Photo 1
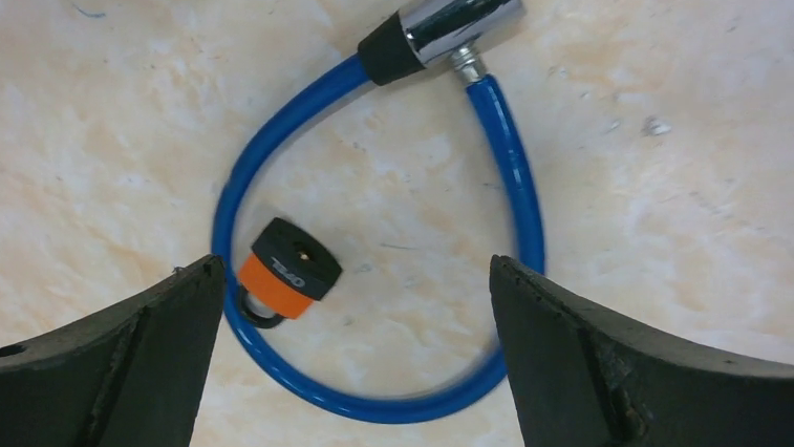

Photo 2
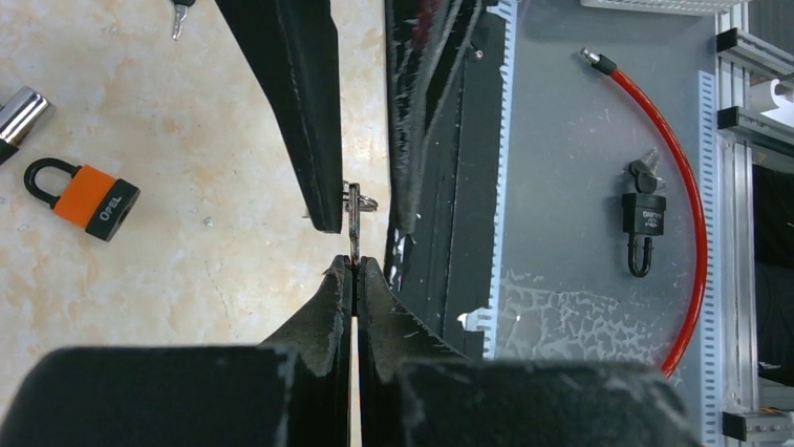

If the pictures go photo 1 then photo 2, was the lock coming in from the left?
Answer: No.
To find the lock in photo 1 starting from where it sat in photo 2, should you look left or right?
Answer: Right.
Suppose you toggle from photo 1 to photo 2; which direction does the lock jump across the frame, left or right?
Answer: Left.
